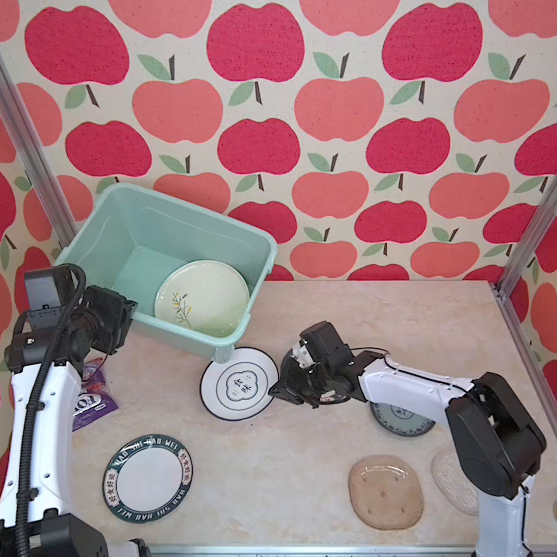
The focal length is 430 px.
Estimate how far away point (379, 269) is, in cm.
124.0
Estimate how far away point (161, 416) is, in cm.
98.1
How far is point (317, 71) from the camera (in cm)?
86.1
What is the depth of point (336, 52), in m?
0.837
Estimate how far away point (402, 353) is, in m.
1.098
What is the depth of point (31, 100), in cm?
88.2
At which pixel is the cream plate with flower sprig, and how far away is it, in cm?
(207, 296), 95.0 cm
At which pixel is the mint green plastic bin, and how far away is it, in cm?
(131, 239), 95.7 cm
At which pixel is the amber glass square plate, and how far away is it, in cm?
(385, 492), 86.8 cm
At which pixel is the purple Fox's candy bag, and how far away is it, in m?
(95, 399), 0.966 m
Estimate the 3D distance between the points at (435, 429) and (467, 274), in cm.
53.0
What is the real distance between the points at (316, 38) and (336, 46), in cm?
4.2
